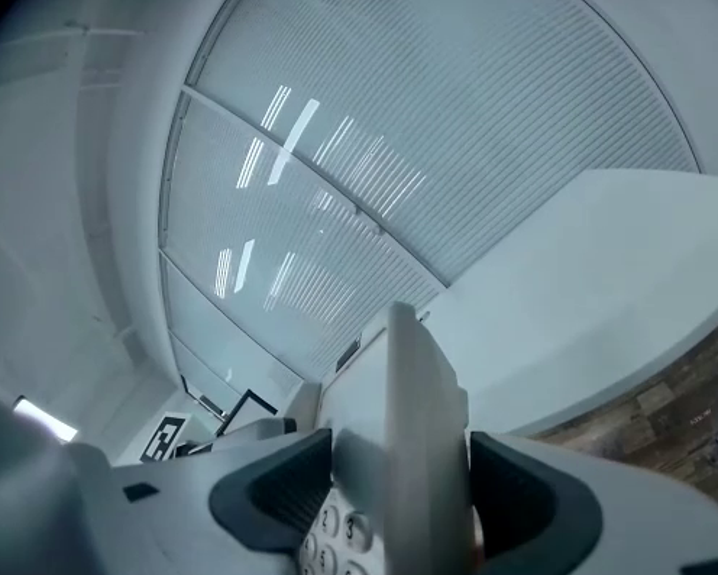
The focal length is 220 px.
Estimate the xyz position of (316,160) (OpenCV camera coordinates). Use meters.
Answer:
(-0.166, -0.469, 0.773)

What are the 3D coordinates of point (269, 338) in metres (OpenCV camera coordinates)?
(-0.564, 0.305, 1.328)

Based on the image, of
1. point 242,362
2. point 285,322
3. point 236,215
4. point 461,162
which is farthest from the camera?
point 242,362

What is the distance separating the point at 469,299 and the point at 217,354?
6.764 feet

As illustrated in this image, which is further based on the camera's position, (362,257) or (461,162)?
(362,257)

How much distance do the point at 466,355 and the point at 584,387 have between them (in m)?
0.25

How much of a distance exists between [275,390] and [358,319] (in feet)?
3.87

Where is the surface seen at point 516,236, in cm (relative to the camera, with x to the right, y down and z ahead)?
(46.9, -17.0, 56.3)

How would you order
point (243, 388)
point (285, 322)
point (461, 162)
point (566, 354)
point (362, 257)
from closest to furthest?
point (566, 354) → point (461, 162) → point (362, 257) → point (285, 322) → point (243, 388)

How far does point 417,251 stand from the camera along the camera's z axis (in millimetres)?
783

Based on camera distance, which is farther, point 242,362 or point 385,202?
point 242,362

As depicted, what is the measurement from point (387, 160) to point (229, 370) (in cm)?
208.5

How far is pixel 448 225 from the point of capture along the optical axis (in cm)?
70.1

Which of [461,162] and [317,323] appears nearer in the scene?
[461,162]

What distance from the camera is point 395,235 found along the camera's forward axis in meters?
0.79

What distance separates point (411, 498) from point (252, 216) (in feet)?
3.69

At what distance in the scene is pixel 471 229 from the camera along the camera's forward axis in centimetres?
67.2

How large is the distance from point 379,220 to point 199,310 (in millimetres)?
1568

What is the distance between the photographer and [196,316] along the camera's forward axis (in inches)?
63.36

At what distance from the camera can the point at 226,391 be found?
2175 mm

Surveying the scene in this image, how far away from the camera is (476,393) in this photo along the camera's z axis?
28.4 centimetres

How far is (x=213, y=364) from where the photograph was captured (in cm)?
193.7

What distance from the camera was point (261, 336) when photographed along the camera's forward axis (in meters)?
1.36
